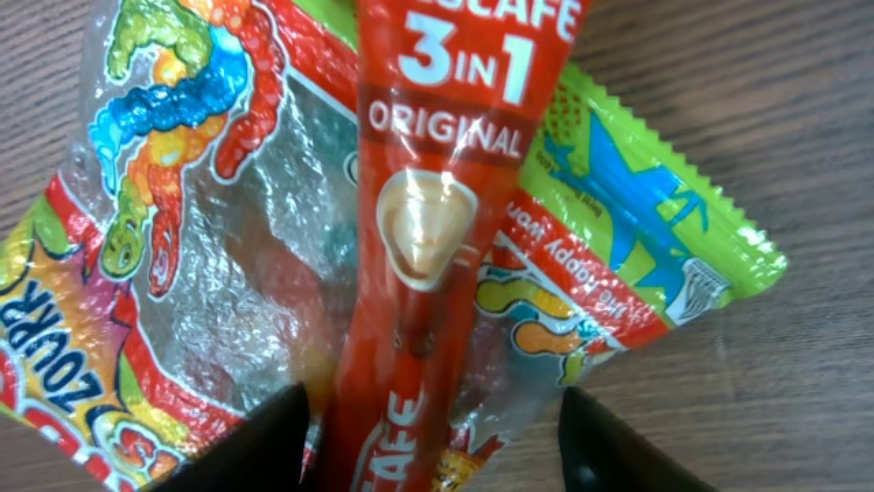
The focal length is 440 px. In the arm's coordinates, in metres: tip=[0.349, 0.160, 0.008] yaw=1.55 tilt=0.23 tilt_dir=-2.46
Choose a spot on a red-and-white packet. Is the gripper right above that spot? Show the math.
Red-and-white packet: at (462, 56)
Where the gripper would land: (432, 407)
Error right in the image: about 0.007 m
Error up in the image: about 0.066 m
Image right, in the arm's axes = (cos(yaw), sin(yaw)) = (cos(1.55), sin(1.55)) = (0.021, 1.000)
Image up, in the arm's axes = (-sin(yaw), cos(yaw)) = (-1.000, 0.021)
Move = error right * image right + error up * image up = 0.007 * (0.021, 1.000) + 0.066 * (-1.000, 0.021) = (-0.066, 0.008) m
Target = tip + move = (0.349, 0.160) + (-0.066, 0.008) = (0.283, 0.168) m
Length of the move = sqrt((-0.066)^2 + 0.008^2) = 0.066 m
Lined up (within 0.02 m)? 0.066 >= 0.02, so no
